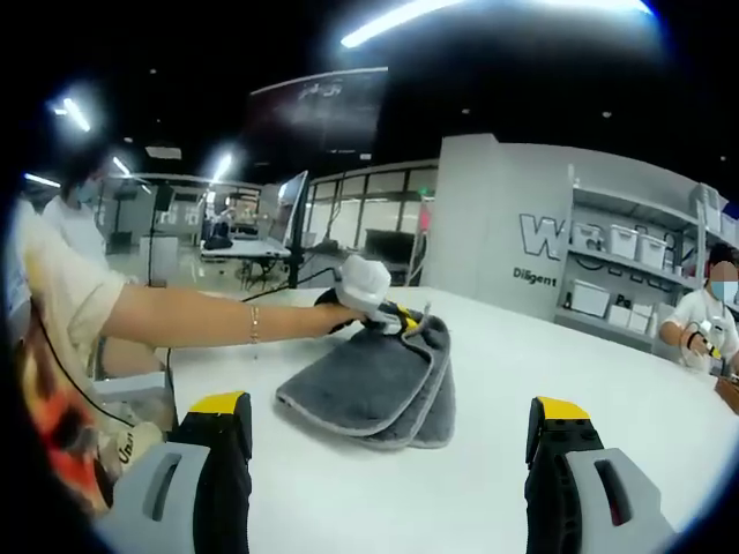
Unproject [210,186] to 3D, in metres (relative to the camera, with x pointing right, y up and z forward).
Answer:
(-4.420, 2.612, 4.671)

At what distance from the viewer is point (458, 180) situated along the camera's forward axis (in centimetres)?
271.8

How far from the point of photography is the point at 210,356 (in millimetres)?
277

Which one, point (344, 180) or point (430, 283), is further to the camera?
point (344, 180)

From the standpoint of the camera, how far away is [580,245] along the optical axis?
1.58 meters

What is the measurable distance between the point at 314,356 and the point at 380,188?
14.473 ft

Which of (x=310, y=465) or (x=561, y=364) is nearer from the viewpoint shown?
(x=310, y=465)

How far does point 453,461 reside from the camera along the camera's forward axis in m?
0.18

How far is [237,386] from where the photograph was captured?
0.777 ft

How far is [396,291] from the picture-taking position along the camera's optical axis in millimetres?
1032

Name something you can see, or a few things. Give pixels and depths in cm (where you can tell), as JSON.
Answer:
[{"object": "table", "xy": [554, 346], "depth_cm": 57.0}, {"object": "seated person", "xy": [707, 317]}, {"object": "towel", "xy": [370, 382], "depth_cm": 27.8}]

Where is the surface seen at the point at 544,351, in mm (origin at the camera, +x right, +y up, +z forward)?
(423, -166, 524)

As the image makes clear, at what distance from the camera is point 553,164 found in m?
2.04

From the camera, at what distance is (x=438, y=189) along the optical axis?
287.7cm

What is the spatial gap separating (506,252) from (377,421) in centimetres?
274.7

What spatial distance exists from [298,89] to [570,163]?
2856mm

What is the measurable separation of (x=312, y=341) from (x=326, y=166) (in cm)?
50.3

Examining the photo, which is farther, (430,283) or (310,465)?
(430,283)
